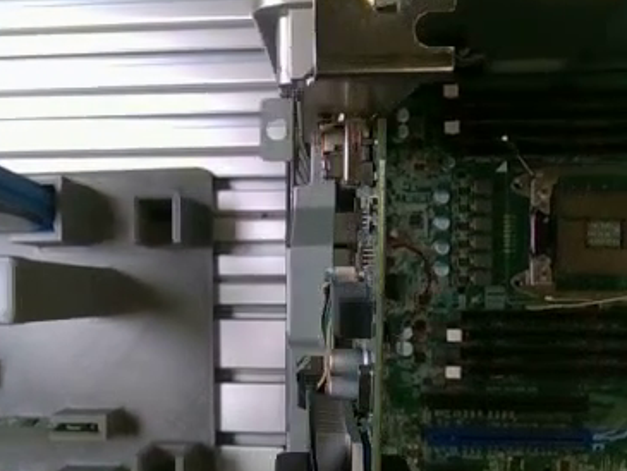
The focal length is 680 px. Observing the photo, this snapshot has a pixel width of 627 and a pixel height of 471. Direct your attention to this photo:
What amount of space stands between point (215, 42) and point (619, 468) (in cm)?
35.0

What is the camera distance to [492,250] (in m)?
0.390

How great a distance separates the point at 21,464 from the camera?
1.334ft

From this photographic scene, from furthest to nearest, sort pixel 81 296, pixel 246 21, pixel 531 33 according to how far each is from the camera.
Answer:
pixel 246 21 > pixel 81 296 > pixel 531 33

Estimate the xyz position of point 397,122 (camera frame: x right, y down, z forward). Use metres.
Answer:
(0.049, -0.064, 0.402)

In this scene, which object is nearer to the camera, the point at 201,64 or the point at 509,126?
the point at 509,126

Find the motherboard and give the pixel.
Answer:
(600, 260)

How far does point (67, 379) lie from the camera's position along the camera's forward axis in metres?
0.412

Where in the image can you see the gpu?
[339,313]

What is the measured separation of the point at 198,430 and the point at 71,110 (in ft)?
0.722

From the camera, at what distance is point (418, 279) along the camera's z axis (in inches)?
15.44

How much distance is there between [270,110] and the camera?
26.8 cm

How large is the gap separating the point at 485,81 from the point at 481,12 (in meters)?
0.096

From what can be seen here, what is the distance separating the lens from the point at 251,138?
42.9cm

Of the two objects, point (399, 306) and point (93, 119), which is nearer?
point (399, 306)

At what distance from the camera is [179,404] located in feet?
1.337

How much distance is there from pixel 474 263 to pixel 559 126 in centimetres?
9.2

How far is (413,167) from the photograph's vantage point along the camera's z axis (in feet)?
1.308

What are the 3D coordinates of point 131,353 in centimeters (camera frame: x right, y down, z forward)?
(-11.3, 7.3, 41.1)
